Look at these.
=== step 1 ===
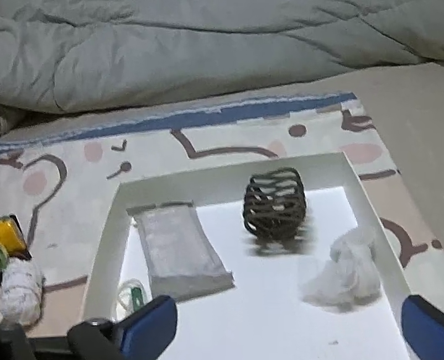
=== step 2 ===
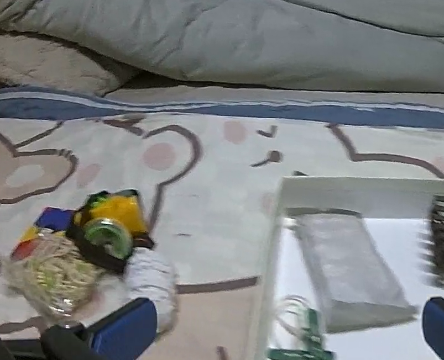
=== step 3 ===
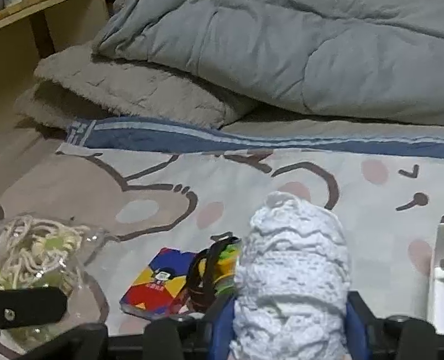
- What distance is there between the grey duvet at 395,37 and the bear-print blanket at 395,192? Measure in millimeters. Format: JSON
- {"value_mm": 338}
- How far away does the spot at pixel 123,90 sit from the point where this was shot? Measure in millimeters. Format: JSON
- {"value_mm": 709}
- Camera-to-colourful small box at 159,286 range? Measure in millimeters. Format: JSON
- {"value_mm": 407}
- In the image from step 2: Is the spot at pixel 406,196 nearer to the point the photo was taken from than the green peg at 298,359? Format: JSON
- {"value": false}
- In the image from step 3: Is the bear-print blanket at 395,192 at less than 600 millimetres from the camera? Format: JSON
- {"value": true}
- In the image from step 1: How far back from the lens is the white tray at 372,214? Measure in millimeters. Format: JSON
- {"value_mm": 372}
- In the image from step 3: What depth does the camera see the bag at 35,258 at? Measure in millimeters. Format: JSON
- {"value_mm": 204}
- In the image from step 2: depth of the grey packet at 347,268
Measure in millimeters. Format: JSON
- {"value_mm": 340}
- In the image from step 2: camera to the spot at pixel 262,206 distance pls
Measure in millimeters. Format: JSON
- {"value_mm": 453}
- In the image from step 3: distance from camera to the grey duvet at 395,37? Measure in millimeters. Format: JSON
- {"value_mm": 623}
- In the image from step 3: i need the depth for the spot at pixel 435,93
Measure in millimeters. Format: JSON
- {"value_mm": 561}
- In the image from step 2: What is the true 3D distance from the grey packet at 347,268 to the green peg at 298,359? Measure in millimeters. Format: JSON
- {"value_mm": 98}
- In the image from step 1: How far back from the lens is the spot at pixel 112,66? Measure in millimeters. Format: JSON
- {"value_mm": 752}
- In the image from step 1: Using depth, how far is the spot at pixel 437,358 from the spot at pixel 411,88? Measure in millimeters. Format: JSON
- {"value_mm": 677}
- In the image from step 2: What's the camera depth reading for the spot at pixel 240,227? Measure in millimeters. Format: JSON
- {"value_mm": 434}
